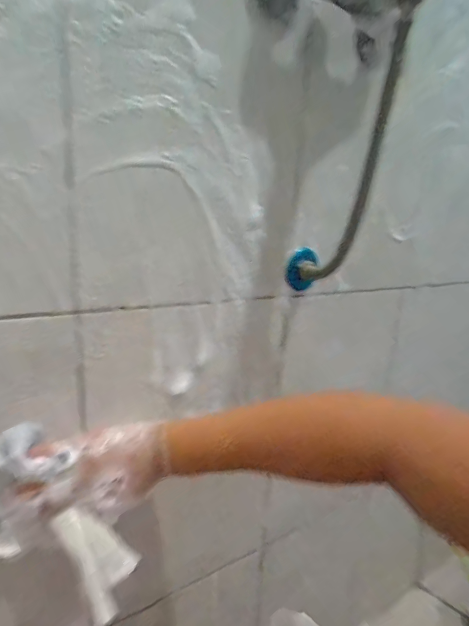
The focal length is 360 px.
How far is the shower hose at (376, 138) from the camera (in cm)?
39.7
